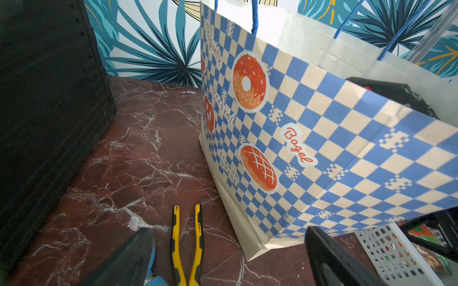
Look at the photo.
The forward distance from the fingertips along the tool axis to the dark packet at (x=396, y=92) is 4in.
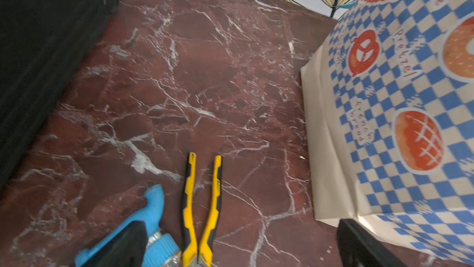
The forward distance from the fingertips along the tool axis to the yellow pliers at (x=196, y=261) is 3in.
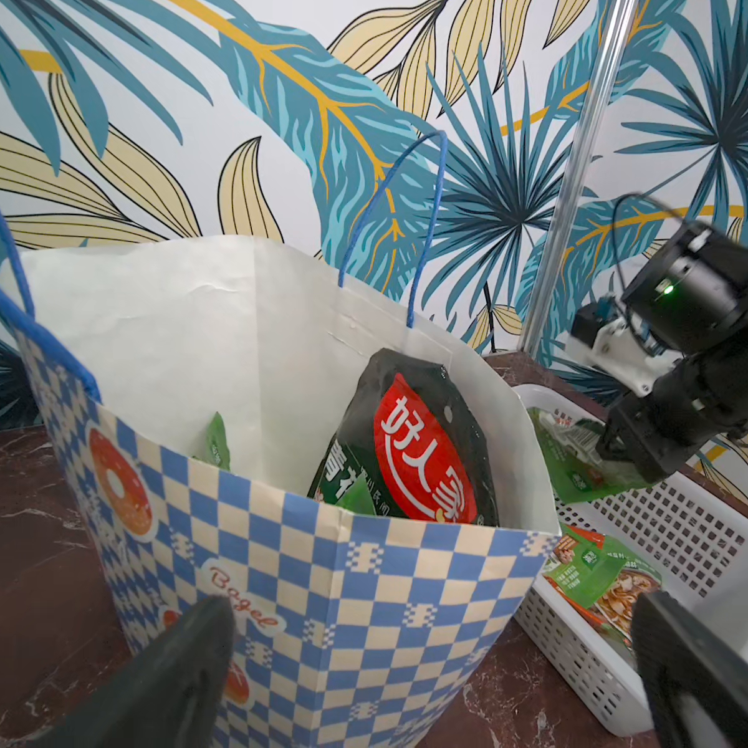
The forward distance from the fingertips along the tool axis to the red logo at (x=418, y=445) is 6in.
